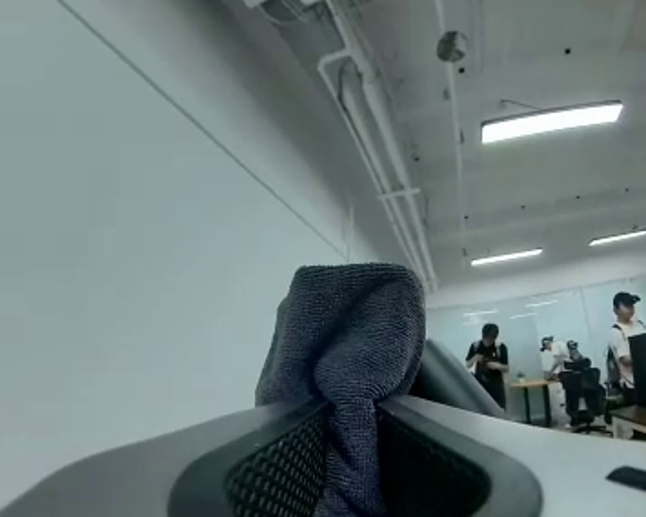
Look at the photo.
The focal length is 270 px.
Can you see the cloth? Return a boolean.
True

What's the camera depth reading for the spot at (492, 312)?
It's 4.63 metres away.

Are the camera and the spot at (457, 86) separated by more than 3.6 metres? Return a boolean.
False

